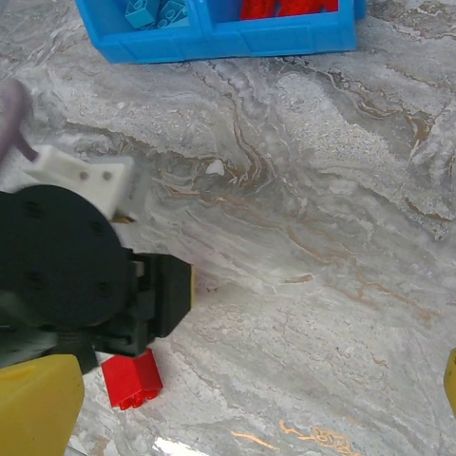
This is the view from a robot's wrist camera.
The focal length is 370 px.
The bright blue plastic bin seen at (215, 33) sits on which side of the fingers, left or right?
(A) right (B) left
B
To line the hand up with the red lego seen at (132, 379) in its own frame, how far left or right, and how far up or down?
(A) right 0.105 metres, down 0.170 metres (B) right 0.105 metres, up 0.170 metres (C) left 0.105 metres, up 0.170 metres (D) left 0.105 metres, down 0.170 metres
D
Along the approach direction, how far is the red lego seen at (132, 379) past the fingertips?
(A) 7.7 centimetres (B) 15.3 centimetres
B
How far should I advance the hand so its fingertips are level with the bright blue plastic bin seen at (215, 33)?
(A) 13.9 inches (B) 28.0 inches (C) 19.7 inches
A
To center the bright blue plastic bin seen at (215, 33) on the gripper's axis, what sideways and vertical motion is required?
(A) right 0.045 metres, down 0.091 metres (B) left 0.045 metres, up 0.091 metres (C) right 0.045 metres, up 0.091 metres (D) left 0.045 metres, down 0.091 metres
B
